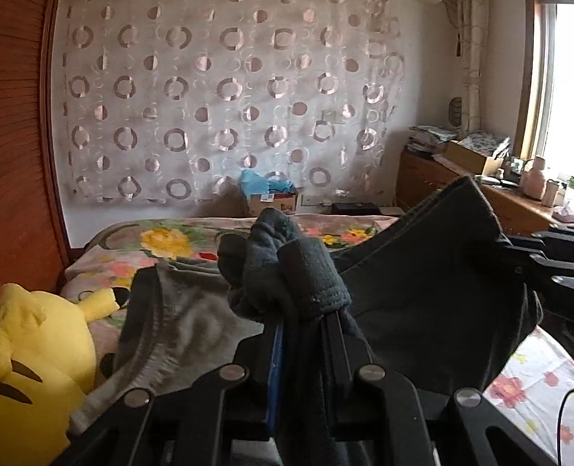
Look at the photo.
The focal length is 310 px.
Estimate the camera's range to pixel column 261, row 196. I'd estimate 1.86 m.
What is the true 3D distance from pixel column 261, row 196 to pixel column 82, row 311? ~1.40 m
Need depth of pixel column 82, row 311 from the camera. Roughly 0.54 m from the viewpoint.
